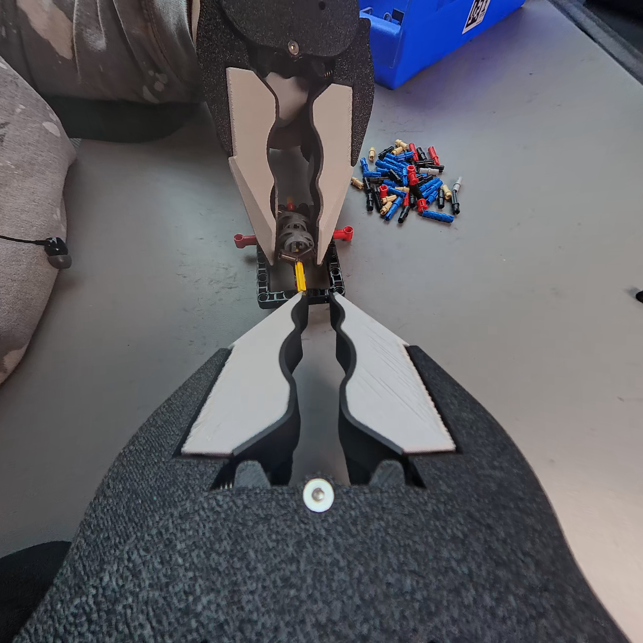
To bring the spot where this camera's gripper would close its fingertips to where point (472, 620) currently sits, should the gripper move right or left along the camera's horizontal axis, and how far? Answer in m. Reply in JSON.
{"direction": "right", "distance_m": 0.021}

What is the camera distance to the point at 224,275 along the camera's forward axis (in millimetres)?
203

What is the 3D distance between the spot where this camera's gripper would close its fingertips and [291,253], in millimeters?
34

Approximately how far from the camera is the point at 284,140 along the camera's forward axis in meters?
0.210

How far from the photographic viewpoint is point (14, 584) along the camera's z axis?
4.56 inches

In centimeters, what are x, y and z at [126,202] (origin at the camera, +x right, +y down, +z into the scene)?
(-17.3, -10.5, 23.8)

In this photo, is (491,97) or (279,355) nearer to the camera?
(279,355)

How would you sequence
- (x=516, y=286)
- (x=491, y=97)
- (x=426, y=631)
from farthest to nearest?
(x=491, y=97)
(x=516, y=286)
(x=426, y=631)

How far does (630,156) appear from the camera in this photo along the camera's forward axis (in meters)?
0.235

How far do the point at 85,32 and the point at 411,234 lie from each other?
0.311 m

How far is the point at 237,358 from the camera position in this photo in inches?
3.55

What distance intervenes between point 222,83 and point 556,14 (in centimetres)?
48.9

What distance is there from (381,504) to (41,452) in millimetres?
207

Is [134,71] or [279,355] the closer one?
[279,355]

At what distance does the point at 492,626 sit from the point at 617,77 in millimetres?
483

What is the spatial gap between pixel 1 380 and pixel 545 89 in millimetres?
530

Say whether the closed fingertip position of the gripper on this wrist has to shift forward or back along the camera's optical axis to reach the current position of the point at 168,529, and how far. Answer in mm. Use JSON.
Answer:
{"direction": "back", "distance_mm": 106}

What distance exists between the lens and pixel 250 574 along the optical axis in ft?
0.138

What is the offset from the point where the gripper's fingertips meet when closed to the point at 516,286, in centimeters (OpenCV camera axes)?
(13.6, -1.0, 3.5)

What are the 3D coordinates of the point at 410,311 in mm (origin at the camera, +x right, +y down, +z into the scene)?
(61, -6, 184)

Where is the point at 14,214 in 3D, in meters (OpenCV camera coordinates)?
(-0.208, -0.073, 0.183)

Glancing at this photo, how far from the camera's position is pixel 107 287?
202 mm

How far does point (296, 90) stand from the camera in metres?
0.166

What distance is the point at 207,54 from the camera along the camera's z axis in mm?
134

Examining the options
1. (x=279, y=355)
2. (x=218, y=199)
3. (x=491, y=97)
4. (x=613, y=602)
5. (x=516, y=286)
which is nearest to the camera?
(x=279, y=355)

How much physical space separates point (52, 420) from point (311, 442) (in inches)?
6.22

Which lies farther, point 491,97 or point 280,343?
point 491,97
